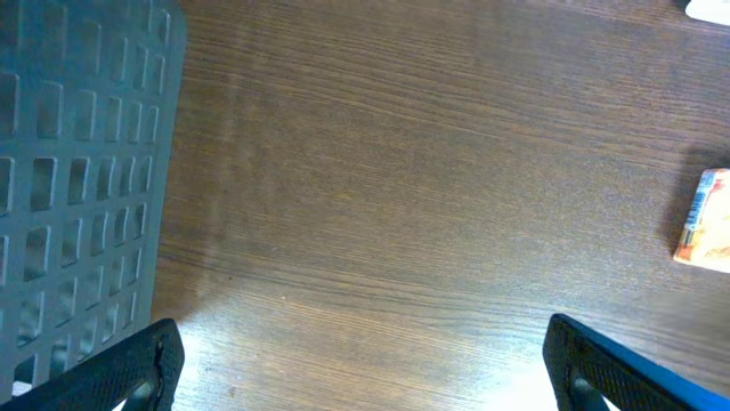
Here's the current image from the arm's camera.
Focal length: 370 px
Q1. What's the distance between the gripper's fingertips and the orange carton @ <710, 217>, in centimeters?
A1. 31.7 centimeters

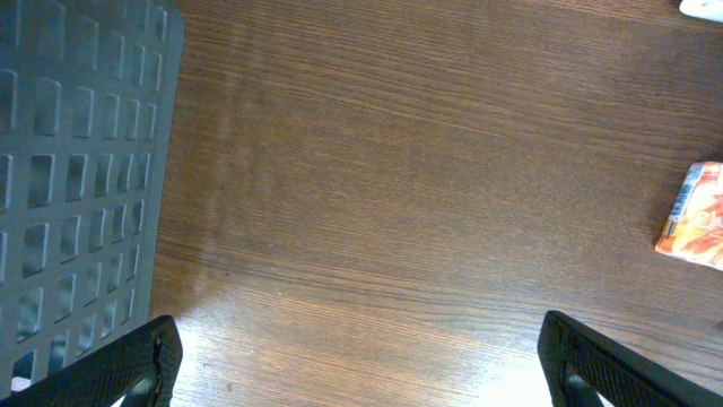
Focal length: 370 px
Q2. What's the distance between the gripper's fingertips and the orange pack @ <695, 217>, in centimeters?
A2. 31.1 centimeters

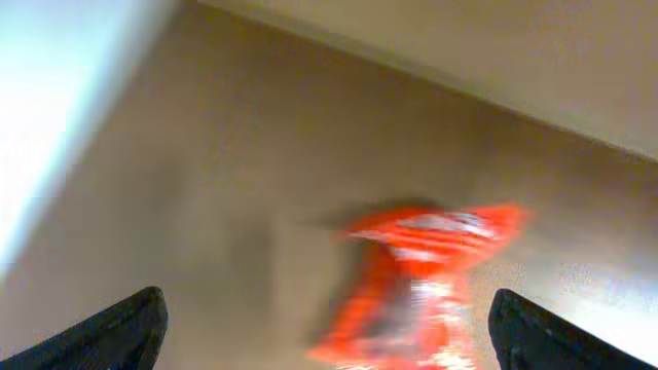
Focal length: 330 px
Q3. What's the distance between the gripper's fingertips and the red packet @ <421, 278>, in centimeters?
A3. 16.4 centimeters

